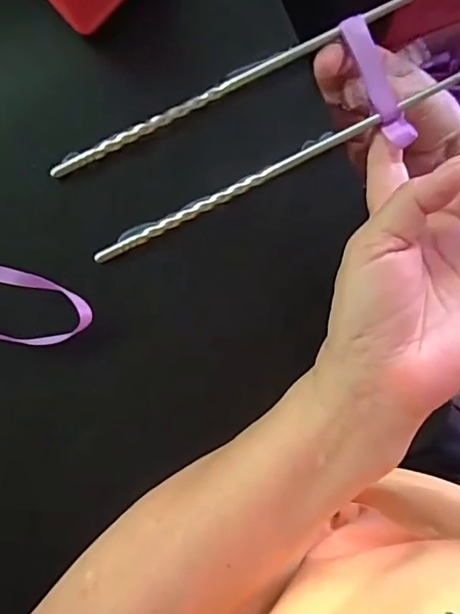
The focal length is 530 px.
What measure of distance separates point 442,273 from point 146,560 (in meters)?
0.196

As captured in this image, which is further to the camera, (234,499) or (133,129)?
(133,129)

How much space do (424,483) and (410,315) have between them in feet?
0.767

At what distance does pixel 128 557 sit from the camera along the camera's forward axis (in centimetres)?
25.5

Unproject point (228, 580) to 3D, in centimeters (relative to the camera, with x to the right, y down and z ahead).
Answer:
(-0.1, 13.2, 24.9)

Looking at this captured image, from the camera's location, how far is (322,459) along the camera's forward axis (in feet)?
0.779

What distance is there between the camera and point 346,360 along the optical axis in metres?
0.233

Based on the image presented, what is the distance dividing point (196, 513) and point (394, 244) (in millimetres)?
155

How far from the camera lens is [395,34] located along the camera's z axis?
570 mm

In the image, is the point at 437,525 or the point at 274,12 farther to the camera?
the point at 437,525

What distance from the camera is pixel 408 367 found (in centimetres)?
22.8

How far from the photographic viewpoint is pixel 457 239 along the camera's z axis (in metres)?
0.255

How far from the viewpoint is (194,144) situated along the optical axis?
0.303m

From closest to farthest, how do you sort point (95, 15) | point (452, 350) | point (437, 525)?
point (452, 350) < point (95, 15) < point (437, 525)

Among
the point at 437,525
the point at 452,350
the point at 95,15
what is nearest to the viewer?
the point at 452,350

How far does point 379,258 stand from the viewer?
0.230 metres

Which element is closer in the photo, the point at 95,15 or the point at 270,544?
the point at 270,544

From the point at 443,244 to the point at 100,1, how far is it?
206 mm

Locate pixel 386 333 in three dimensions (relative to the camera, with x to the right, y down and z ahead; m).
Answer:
(0.069, 0.012, 0.228)

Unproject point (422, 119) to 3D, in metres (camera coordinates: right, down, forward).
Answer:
(0.114, -0.109, 0.316)

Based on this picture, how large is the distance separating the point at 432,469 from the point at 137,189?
32.7 centimetres

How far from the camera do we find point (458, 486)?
41.1cm

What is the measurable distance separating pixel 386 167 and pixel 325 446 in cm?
14.6
